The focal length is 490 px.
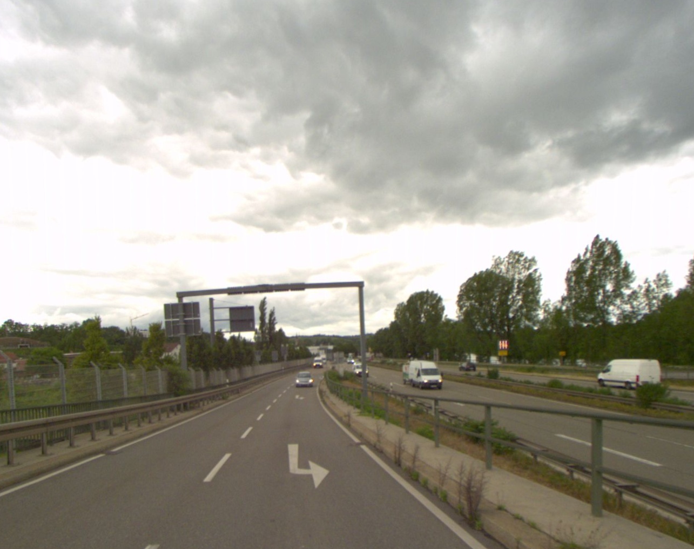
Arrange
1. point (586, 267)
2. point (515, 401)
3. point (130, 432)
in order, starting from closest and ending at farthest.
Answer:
point (130, 432), point (515, 401), point (586, 267)

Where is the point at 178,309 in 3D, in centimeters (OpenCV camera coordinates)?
(-1069, 203, 2989)

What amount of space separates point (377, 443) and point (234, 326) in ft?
120

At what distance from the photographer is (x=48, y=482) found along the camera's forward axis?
761cm

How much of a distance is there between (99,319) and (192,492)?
13626 millimetres

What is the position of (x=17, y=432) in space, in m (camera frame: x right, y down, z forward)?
(-6.21, 2.84, 8.12)

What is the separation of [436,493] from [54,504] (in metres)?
5.44

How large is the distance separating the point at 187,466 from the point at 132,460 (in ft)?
5.94

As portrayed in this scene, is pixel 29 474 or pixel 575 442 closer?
pixel 29 474

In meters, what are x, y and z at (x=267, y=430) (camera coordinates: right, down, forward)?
(-2.71, 5.11, 15.51)

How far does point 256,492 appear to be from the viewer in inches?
271

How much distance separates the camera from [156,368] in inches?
968

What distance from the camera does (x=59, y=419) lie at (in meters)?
11.2

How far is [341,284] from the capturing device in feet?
101

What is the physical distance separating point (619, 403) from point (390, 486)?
27.6 meters

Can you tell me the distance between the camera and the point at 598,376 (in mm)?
57009

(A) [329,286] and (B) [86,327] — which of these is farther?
(A) [329,286]

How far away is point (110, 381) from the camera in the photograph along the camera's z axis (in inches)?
681

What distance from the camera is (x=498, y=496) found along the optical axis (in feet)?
19.6

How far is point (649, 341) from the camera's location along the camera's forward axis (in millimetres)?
73979

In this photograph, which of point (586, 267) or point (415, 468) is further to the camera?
point (586, 267)

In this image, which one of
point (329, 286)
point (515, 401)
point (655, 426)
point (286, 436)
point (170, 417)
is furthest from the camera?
point (515, 401)

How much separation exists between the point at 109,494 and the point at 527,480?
11.9 meters
